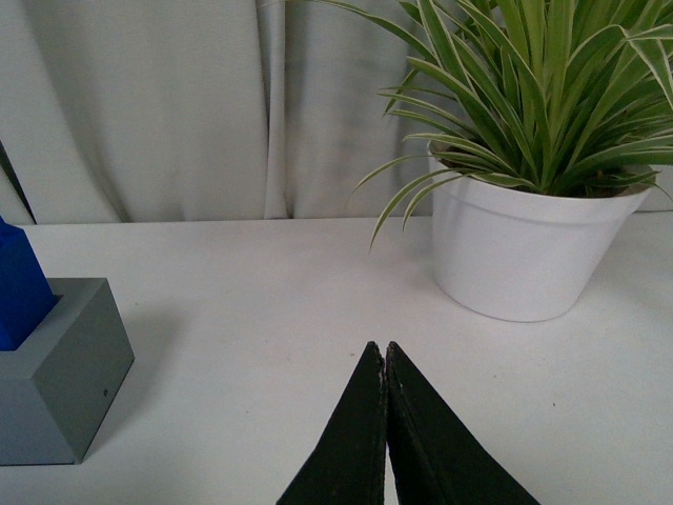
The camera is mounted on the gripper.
measured depth of the point at (x=241, y=227) - 54.1 cm
shallower of the striped green plant at (x=536, y=116) and the point at (x=373, y=210) - the striped green plant at (x=536, y=116)
distant one of the point at (x=402, y=477), the point at (x=39, y=462) - the point at (x=39, y=462)
the point at (x=23, y=76) depth value - 42.3 cm
how much farther the point at (x=548, y=346) is than the point at (x=472, y=453) - 29.3 cm
